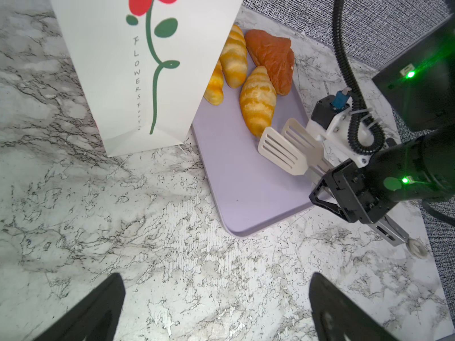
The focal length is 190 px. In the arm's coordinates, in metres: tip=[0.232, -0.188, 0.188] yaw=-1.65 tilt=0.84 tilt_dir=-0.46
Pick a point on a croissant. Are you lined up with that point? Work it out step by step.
Croissant: pixel (258, 95)
Going straight down, the gripper lands at: (160, 254)
Offset right in the image ≈ 0.140 m
Offset up in the image ≈ 0.242 m
Image right, in the arm's axes = (cos(yaw), sin(yaw)) = (cos(-1.65), sin(-1.65)) = (-0.079, -0.997)
Image up, in the arm's axes = (-sin(yaw), cos(yaw)) = (0.997, -0.079)
Move = offset right × image right + offset up × image up = 0.140 × (-0.079, -0.997) + 0.242 × (0.997, -0.079) = (0.230, -0.159) m
New position = tip + move = (0.232, -0.188) + (0.230, -0.159) = (0.462, -0.347) m
Length of the move = √(0.230² + (-0.159)²) = 0.280 m
Lined up (within 0.02 m)? 0.280 ≥ 0.02, so no
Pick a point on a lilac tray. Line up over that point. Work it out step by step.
Lilac tray: pixel (258, 194)
Going straight down, the gripper lands at: (160, 254)
Offset right in the image ≈ 0.160 m
Offset up in the image ≈ 0.087 m
Image right, in the arm's axes = (cos(yaw), sin(yaw)) = (cos(-1.65), sin(-1.65)) = (-0.079, -0.997)
Image up, in the arm's axes = (-sin(yaw), cos(yaw)) = (0.997, -0.079)
Move = offset right × image right + offset up × image up = 0.160 × (-0.079, -0.997) + 0.087 × (0.997, -0.079) = (0.074, -0.166) m
New position = tip + move = (0.232, -0.188) + (0.074, -0.166) = (0.306, -0.354) m
Length of the move = √(0.074² + (-0.166)²) = 0.182 m
Lined up before the move (within 0.02 m)? 0.182 ≥ 0.02, so no
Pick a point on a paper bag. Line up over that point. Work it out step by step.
Paper bag: pixel (145, 47)
Going straight down, the gripper lands at: (160, 254)
Offset right in the image ≈ -0.044 m
Offset up in the image ≈ 0.143 m
Image right, in the arm's axes = (cos(yaw), sin(yaw)) = (cos(-1.65), sin(-1.65)) = (-0.079, -0.997)
Image up, in the arm's axes = (-sin(yaw), cos(yaw)) = (0.997, -0.079)
Move = offset right × image right + offset up × image up = -0.044 × (-0.079, -0.997) + 0.143 × (0.997, -0.079) = (0.146, 0.033) m
New position = tip + move = (0.232, -0.188) + (0.146, 0.033) = (0.378, -0.155) m
Length of the move = √(0.146² + 0.033²) = 0.150 m
Lined up before the move (within 0.02 m)? 0.150 ≥ 0.02, so no
